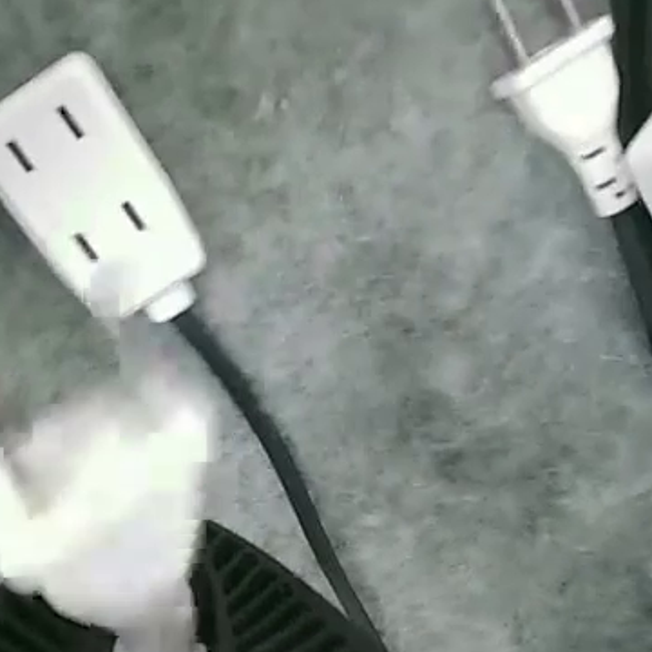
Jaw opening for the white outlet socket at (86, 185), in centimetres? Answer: 3 centimetres
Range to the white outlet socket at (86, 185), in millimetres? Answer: 160 millimetres
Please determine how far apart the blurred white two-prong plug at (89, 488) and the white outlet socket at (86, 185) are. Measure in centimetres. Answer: 8 centimetres
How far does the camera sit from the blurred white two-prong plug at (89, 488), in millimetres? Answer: 105 millimetres
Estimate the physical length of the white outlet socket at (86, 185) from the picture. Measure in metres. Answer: 0.06 metres
